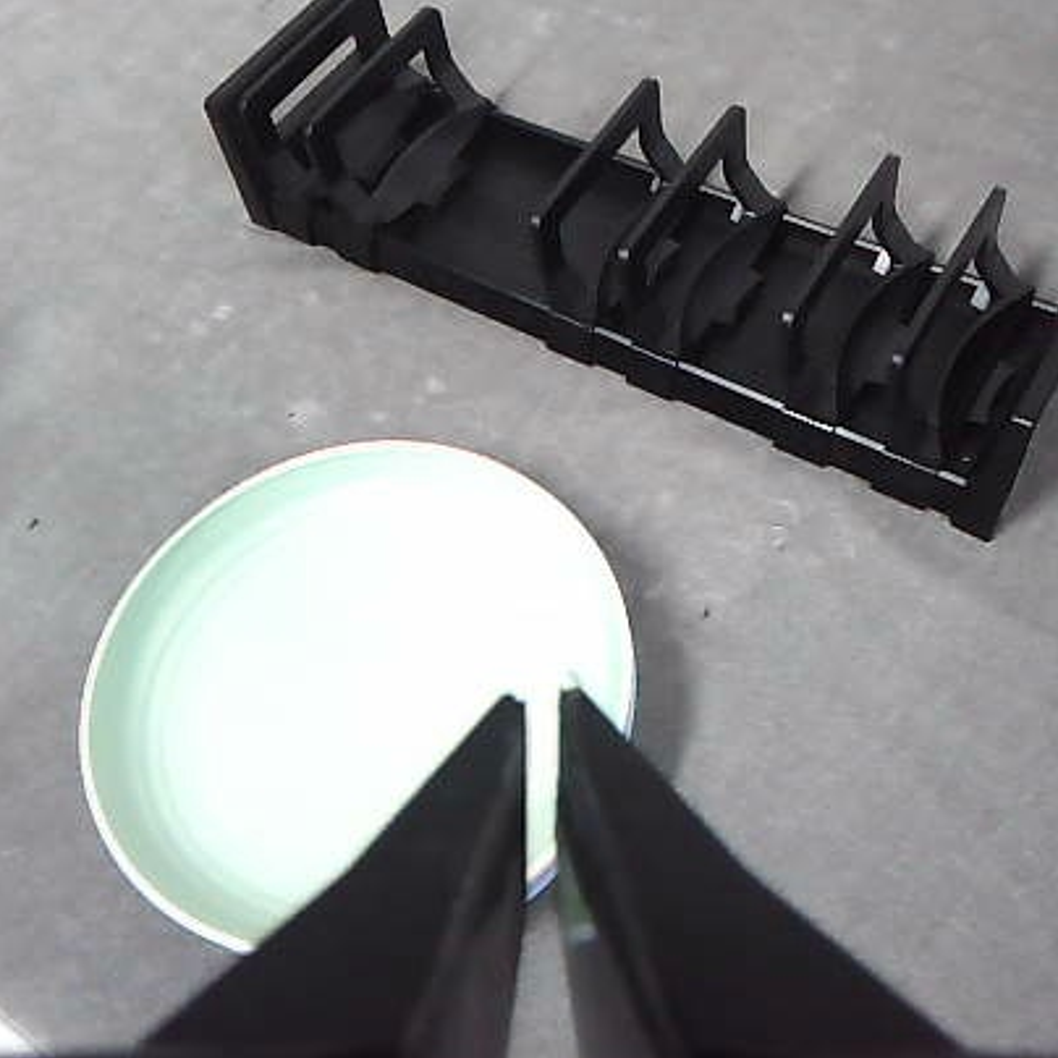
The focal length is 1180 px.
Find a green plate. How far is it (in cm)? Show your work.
Location: (320, 635)
Opposite edges: (81, 740), (628, 631)
Apparent span = √((628 − 81)² + (740 − 631)²) = 558 px
Actual span ≈ 20.4 cm
Distance = focal length × actual span ÷ apparent span = 1180 × 20.4 ÷ 558 = 43.1 cm
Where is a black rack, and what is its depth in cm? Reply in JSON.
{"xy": [896, 367], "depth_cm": 44.2}
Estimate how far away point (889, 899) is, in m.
0.403
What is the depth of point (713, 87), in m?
0.646
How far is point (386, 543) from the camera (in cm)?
49.2
